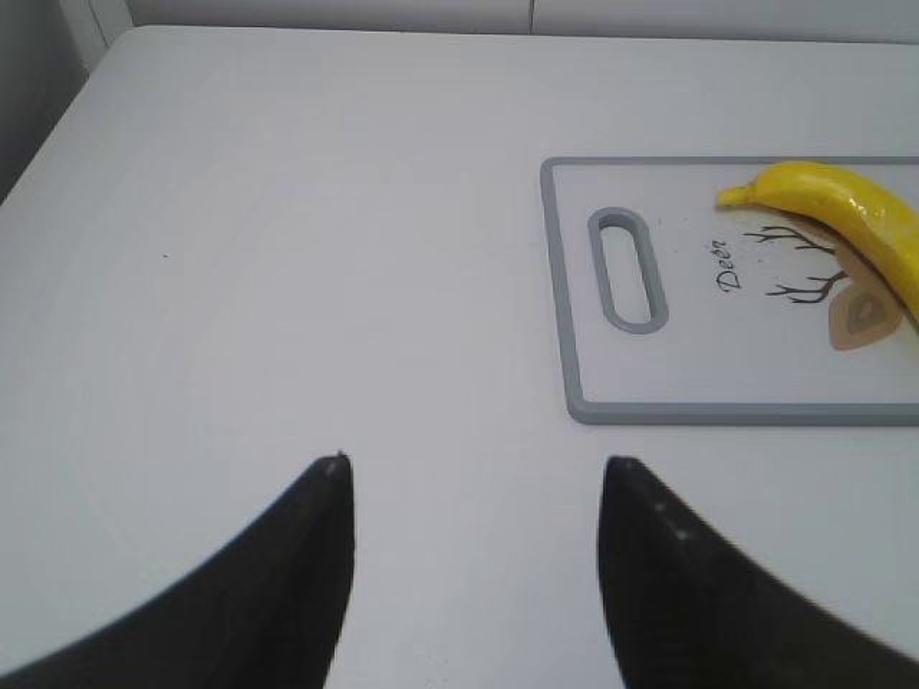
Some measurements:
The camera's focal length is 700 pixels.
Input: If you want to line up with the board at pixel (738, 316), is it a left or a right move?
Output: right
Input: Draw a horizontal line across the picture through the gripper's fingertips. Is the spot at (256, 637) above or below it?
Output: below
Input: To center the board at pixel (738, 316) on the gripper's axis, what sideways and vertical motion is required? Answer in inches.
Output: right 6.5 inches; down 2.9 inches
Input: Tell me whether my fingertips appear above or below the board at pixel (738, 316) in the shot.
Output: below
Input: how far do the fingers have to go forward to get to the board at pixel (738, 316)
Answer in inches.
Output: 12.0 inches
